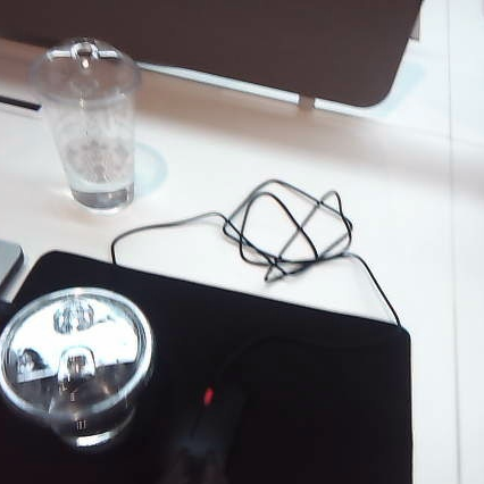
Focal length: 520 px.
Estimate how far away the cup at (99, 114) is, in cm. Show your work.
Real size ≈ 16.3 cm
Edge pixels: (71, 39), (131, 200)
Apparent size = sqrt((131 - 71)^2 + (200 - 39)^2) = 172 px
Distance from the camera = focal length * real size / apparent size = 520 * 16.3 / 172 = 49.3 cm
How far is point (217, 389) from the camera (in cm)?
42.2
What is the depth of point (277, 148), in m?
0.648
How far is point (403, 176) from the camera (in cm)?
63.7
